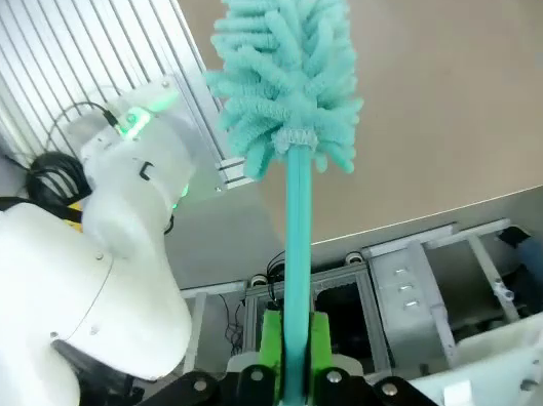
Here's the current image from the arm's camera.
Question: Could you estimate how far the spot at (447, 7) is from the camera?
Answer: 36.4 cm, roughly.

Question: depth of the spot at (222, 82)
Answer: 14.2 cm, roughly.

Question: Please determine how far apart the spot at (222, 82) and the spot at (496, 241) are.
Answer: The distance is about 151.3 cm.

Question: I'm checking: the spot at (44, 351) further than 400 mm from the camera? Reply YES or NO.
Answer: NO.

